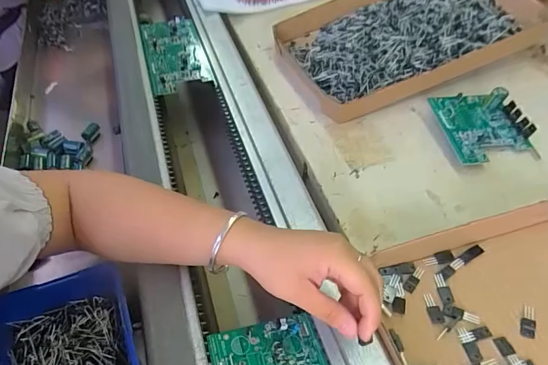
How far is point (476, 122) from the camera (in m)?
0.433
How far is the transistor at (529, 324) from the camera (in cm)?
32.2
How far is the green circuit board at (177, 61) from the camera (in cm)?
62.4
